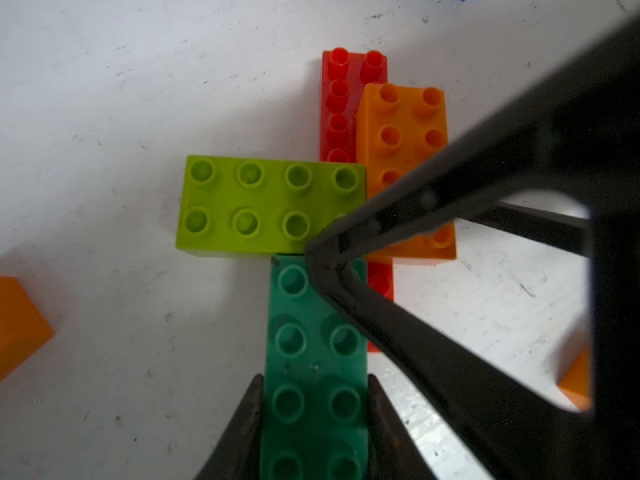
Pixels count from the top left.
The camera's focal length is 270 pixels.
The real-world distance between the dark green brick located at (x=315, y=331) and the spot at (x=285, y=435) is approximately 0.03 meters.
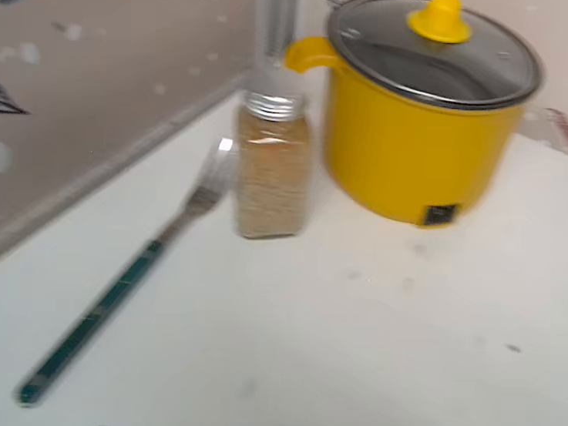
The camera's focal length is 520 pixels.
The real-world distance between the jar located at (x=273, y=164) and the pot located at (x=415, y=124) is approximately 0.10 meters.
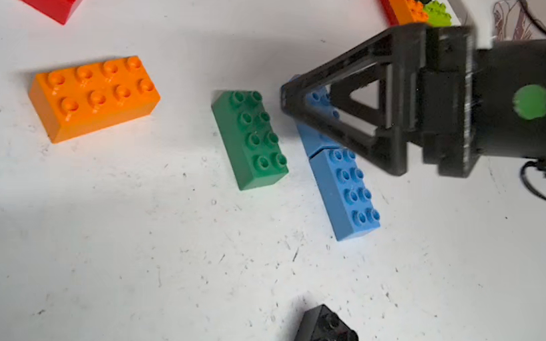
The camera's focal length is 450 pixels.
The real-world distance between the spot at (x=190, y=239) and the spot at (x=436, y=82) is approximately 0.16 meters.
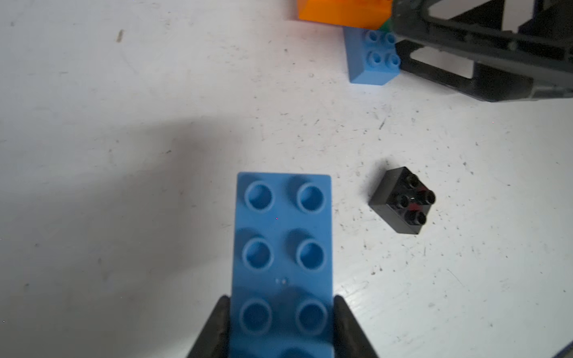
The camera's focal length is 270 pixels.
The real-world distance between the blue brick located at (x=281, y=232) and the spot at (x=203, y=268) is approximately 0.09 meters.
